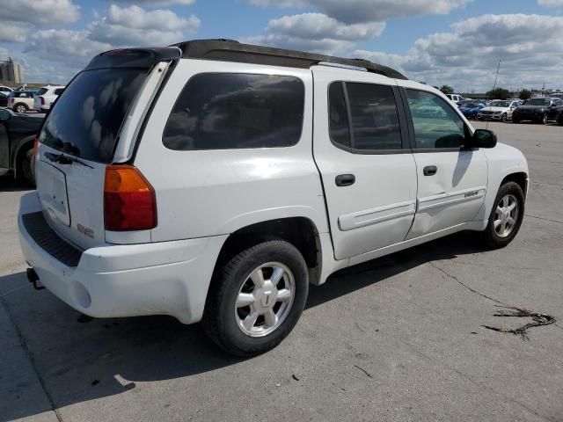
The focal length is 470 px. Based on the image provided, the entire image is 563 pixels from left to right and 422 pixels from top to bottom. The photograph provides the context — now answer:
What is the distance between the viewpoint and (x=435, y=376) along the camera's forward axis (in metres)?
2.86

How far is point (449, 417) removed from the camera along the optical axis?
8.23 ft

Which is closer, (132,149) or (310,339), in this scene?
(132,149)

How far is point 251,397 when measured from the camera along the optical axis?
2645mm

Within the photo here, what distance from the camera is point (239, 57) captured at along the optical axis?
2850 mm

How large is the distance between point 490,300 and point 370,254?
1.14 meters

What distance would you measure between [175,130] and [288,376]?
159cm

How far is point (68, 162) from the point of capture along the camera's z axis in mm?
2748

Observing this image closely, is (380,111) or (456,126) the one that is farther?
(456,126)

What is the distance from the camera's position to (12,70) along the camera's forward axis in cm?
7931

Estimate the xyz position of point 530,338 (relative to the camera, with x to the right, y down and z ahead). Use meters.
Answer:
(1.75, 0.90, 3.32)

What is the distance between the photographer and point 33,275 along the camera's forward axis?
3.10 m

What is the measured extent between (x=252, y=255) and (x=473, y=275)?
2614mm

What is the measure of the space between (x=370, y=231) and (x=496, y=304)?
1284 mm

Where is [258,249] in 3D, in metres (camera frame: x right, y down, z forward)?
(-0.14, 0.23, 2.83)

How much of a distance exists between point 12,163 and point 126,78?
5952 mm

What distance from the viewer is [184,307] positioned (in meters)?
2.65

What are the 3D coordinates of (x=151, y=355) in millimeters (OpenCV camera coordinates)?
(-843, 940, 3061)

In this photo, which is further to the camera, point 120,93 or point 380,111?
point 380,111

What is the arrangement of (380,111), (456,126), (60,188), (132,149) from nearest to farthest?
(132,149), (60,188), (380,111), (456,126)

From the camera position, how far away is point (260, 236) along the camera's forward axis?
294 centimetres

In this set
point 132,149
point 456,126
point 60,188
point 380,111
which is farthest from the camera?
point 456,126

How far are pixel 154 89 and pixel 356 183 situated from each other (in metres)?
1.53
